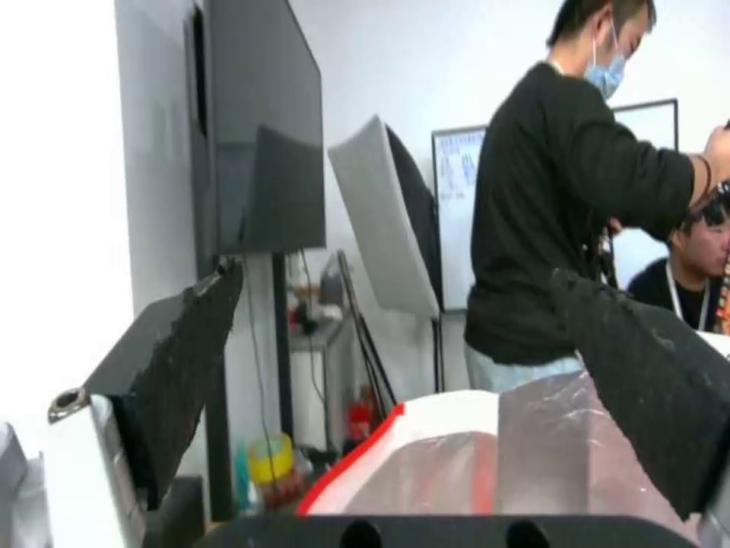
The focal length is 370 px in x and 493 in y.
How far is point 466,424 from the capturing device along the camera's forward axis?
11.66 inches

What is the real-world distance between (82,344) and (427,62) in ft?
8.564

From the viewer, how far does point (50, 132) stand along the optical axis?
2.335 feet

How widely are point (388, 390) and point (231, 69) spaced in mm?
2279

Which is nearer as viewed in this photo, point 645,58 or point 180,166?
point 180,166

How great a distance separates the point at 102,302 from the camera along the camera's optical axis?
2.333ft

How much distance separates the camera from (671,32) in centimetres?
262.4

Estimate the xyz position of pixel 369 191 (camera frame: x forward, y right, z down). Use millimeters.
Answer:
(1649, 11, -281)

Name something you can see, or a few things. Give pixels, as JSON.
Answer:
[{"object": "takeout bag", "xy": [456, 456]}]

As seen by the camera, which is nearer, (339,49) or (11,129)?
(11,129)

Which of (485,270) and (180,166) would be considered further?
(485,270)

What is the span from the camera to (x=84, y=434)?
0.061m

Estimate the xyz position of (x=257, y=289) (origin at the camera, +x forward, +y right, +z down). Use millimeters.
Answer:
(1248, -372, 37)

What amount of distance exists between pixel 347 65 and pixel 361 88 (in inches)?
7.04

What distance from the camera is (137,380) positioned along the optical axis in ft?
0.231

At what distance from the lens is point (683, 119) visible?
8.502ft

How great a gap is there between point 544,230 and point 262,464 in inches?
33.90

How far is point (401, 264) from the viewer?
1.724 meters
